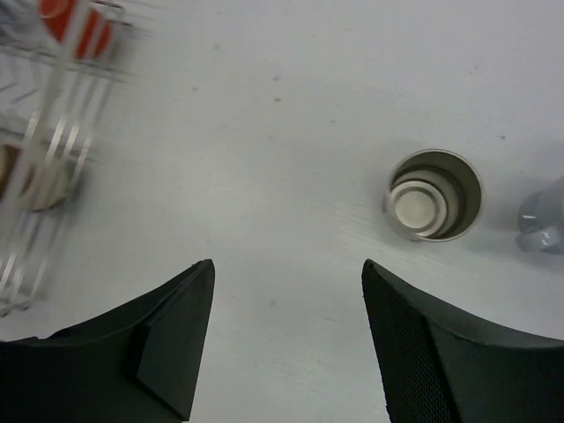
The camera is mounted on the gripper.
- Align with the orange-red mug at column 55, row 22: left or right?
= left
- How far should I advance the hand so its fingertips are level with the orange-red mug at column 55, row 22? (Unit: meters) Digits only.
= 0.315
